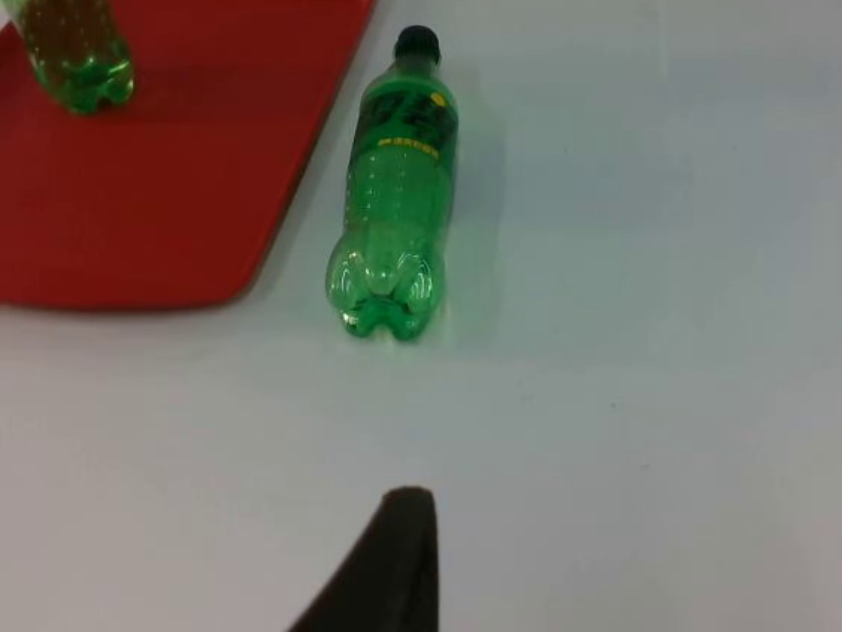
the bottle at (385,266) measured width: 60 millimeters.
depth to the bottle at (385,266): 463 millimeters.
